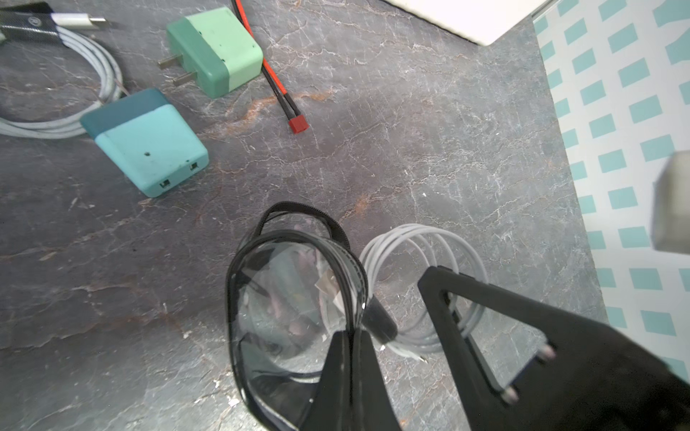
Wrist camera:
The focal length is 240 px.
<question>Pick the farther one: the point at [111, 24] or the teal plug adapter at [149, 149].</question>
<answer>the point at [111, 24]</answer>
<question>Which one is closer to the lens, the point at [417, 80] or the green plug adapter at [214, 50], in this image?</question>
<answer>I'd say the green plug adapter at [214, 50].</answer>
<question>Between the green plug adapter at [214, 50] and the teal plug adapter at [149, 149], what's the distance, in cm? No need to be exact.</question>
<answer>Estimated: 7 centimeters.</answer>
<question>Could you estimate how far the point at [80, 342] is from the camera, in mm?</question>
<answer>Depth: 126 millimeters.</answer>
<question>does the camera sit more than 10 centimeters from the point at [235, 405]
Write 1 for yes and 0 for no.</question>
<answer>1</answer>
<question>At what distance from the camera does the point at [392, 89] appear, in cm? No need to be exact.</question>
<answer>Looks like 26 centimeters.</answer>
